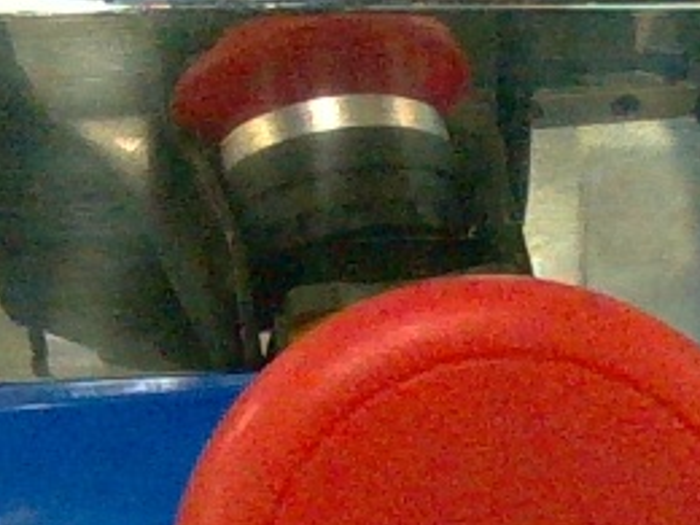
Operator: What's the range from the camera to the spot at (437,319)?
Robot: I'd say 6.3 cm.
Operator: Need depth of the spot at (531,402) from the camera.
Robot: About 6.2 cm from the camera.
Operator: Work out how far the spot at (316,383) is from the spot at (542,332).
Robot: Roughly 1.3 cm.
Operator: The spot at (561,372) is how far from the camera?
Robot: 6.2 cm.
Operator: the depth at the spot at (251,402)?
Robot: The spot at (251,402) sits about 6.5 cm away.
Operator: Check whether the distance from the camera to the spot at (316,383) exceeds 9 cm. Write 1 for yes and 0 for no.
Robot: 0
